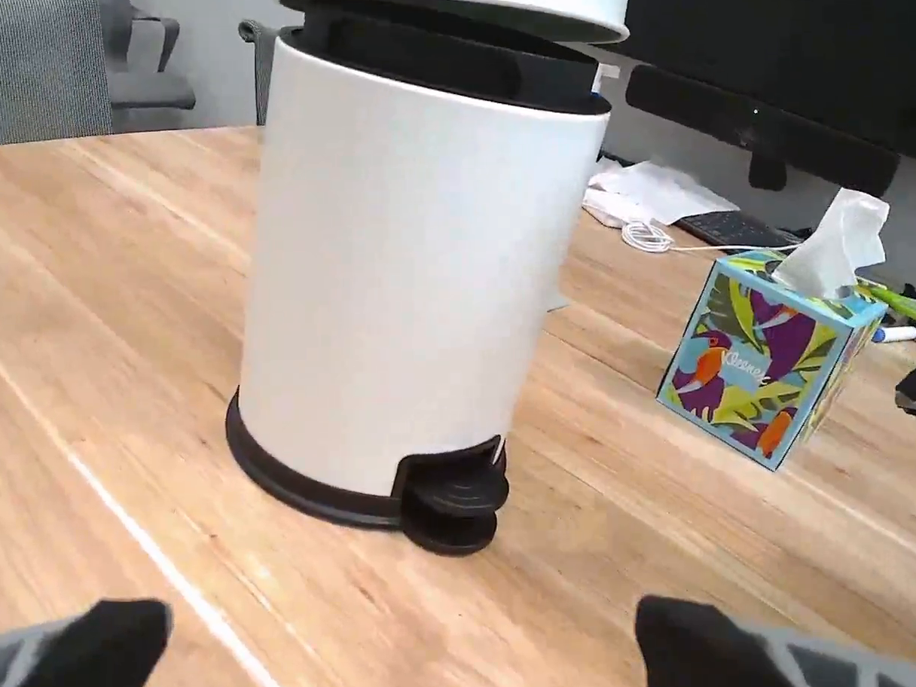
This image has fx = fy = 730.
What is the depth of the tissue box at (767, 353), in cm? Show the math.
Actual size ≈ 12.7 cm
Opposite edges: (726, 441), (796, 293)
Apparent size = √((796 − 726)² + (441 − 293)²) = 164 px
Distance from the camera = focal length × actual size ÷ apparent size = 730 × 12.7 ÷ 164 = 56.5 cm
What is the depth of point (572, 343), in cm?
67.4
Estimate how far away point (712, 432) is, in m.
0.581
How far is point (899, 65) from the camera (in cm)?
96.3
